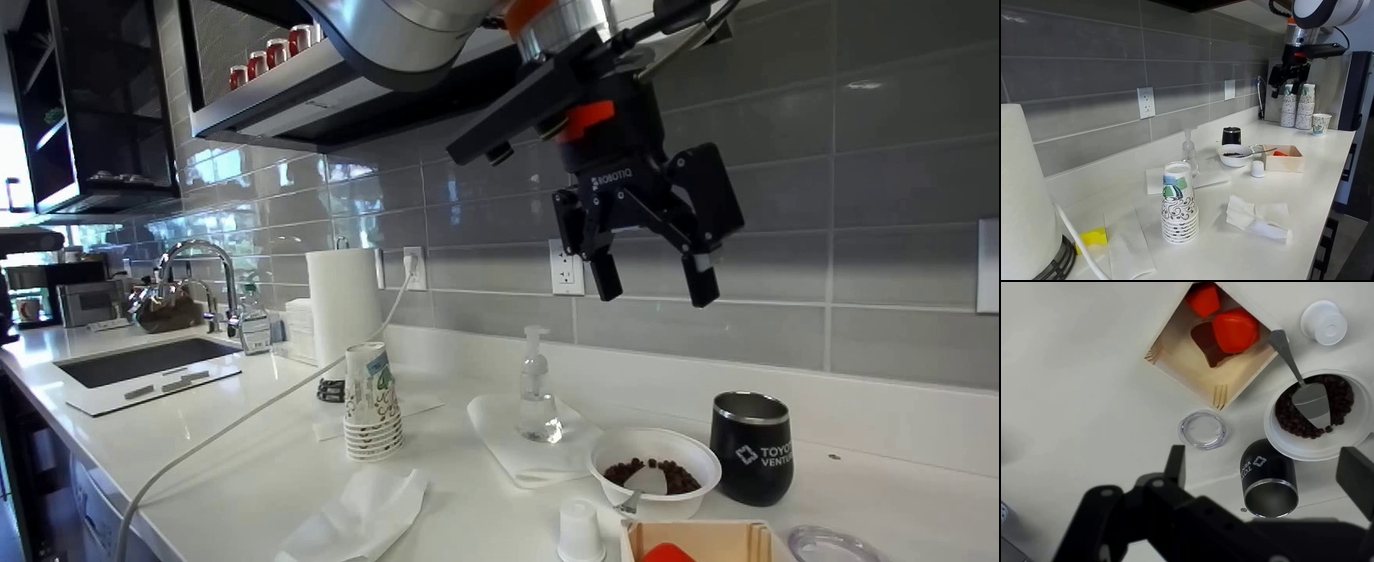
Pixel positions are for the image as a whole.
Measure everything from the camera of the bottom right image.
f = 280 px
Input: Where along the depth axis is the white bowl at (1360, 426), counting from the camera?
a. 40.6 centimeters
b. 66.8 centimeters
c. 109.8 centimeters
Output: a
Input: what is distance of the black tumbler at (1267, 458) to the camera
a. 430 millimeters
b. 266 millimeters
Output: a
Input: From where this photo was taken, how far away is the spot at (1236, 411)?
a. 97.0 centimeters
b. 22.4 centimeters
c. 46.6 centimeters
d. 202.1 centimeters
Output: c
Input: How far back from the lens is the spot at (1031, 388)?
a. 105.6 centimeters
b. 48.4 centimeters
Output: b
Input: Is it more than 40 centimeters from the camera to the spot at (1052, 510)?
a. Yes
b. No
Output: a
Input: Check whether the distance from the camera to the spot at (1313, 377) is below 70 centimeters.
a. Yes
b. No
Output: a
